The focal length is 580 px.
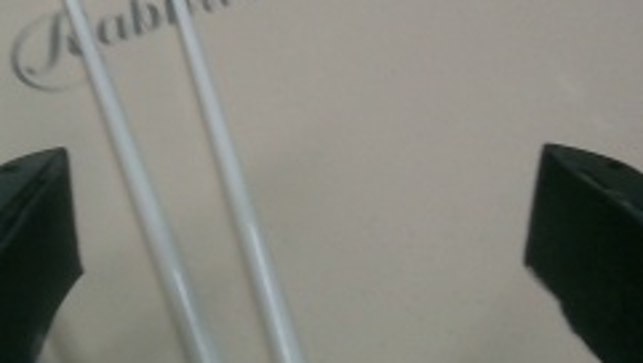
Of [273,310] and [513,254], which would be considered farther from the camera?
[513,254]

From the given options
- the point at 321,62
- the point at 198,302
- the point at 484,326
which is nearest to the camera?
the point at 198,302

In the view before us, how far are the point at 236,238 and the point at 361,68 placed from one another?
0.284ft

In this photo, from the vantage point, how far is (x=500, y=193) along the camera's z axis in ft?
0.686

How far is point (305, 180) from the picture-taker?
185 mm

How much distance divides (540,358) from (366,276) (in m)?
0.056

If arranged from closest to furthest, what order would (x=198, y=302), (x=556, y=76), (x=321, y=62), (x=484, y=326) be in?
(x=198, y=302) < (x=484, y=326) < (x=321, y=62) < (x=556, y=76)

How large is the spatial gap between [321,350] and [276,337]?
1.3cm

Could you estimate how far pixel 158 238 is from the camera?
158mm

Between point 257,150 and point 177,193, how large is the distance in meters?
0.030

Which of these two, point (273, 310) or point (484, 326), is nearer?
point (273, 310)

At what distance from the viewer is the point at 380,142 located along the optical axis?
20.3 centimetres

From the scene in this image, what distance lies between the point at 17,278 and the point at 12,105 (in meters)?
0.112

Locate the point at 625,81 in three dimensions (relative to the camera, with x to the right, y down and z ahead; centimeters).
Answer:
(12.9, -4.4, 26.4)

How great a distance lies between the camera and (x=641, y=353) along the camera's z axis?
8.3 centimetres

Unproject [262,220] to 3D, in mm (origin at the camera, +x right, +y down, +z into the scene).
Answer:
(-18, 11, 173)

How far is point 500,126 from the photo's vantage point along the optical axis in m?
0.226

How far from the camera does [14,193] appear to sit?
7.6cm

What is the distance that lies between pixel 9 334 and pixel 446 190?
0.511 ft

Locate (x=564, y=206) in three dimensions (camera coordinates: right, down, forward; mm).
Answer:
(37, 4, 95)

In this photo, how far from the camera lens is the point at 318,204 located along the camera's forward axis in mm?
183

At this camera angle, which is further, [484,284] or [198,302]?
[484,284]

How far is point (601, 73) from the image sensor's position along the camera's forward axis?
26.2 cm
